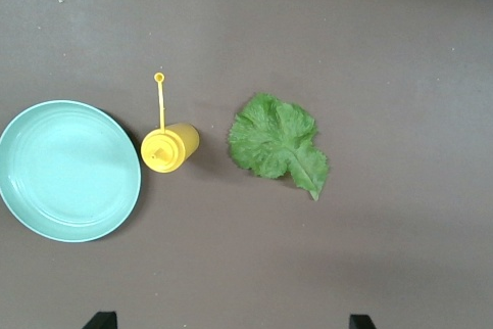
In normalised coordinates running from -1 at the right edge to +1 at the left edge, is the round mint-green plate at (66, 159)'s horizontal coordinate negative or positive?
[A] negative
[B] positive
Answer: B
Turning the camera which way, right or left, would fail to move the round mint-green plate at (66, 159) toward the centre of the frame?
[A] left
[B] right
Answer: B
